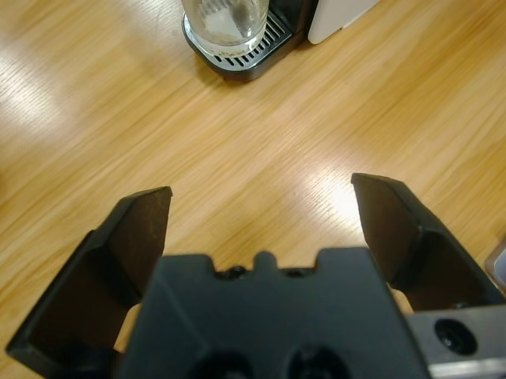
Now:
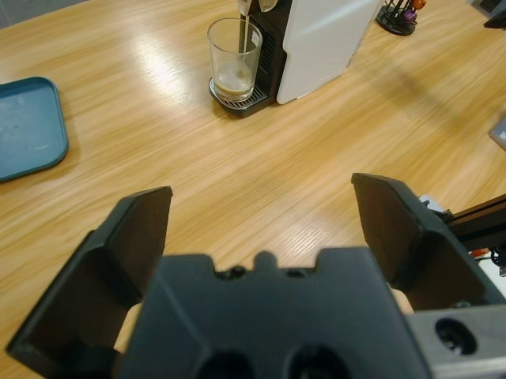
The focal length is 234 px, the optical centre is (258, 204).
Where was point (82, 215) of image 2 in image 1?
[30, 286]
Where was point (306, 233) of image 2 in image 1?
hidden
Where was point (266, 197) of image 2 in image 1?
[299, 226]
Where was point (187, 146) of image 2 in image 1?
[164, 149]
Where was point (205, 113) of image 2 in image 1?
[184, 80]
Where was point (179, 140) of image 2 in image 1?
[149, 139]
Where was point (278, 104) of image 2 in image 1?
[311, 45]
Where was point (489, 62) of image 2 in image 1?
out of view
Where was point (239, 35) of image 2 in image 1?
out of view
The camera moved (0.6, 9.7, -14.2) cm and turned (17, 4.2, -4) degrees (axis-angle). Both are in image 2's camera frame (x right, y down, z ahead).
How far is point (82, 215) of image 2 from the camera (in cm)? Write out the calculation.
Same point in image 1: (30, 286)
Lens distortion: too large to triangulate
Estimated depth: about 30.0 cm
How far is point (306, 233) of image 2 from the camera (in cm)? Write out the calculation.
Same point in image 1: hidden, so can't triangulate
Estimated depth: about 33.6 cm
